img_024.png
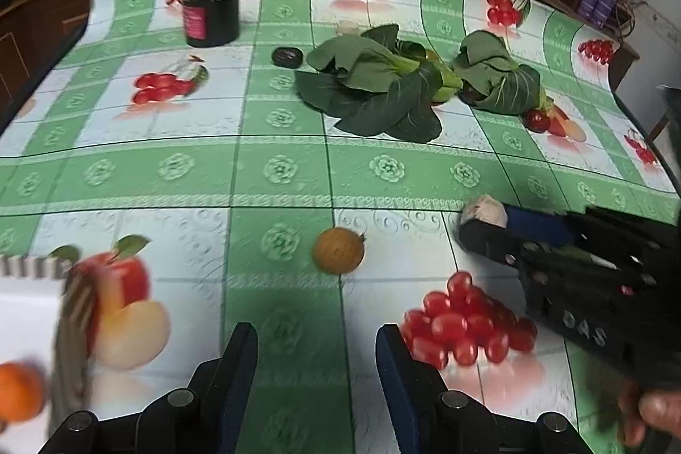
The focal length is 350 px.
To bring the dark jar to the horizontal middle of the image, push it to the right.
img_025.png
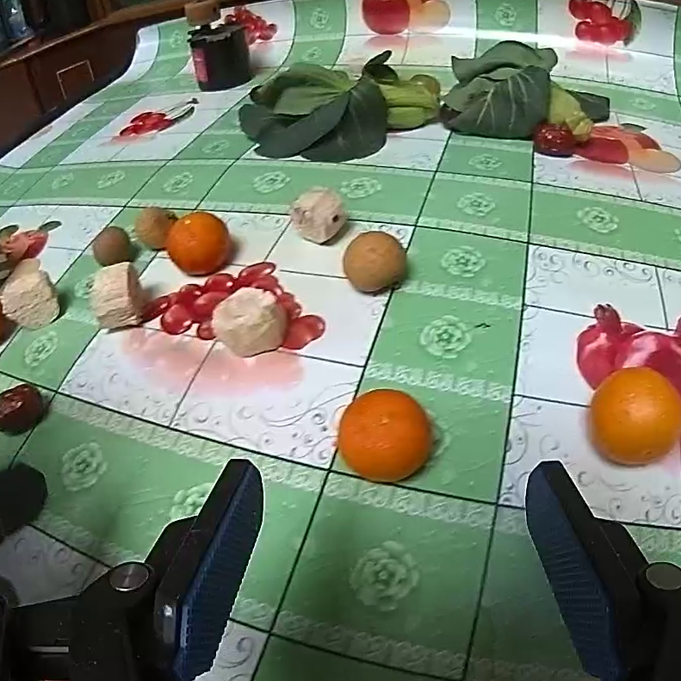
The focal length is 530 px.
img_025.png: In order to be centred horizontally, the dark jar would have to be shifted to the right.
